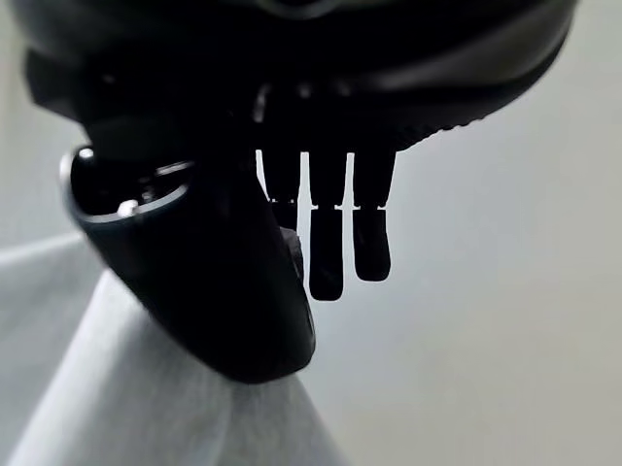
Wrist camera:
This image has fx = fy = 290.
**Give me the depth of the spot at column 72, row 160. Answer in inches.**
Roughly 3 inches from the viewpoint.

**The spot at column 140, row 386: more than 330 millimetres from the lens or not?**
no

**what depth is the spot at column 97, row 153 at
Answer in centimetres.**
Depth: 6 centimetres.

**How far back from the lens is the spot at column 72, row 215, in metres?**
About 0.06 metres from the camera.

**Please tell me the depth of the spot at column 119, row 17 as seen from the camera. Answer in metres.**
0.05 metres or so.

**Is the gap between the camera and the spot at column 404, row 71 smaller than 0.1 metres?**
yes

